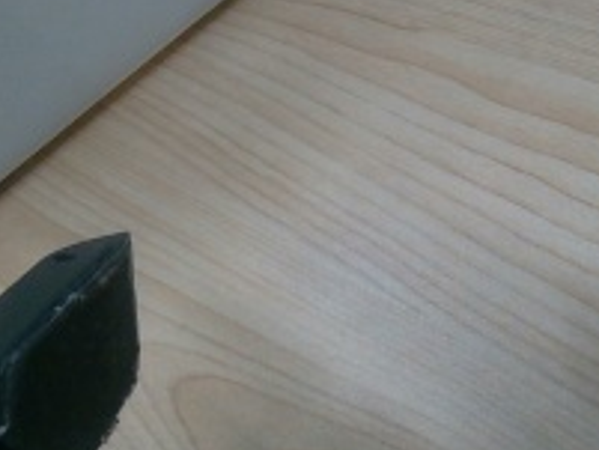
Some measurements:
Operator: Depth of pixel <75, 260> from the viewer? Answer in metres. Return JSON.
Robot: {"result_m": 0.089}
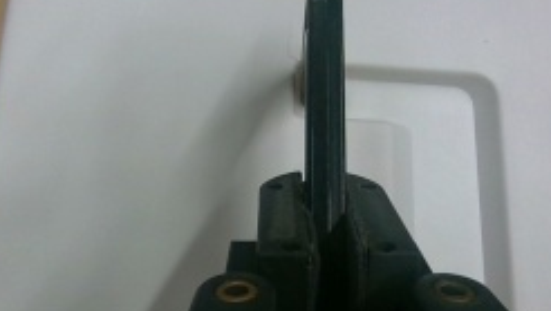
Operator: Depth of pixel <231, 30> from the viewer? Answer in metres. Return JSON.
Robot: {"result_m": 0.159}
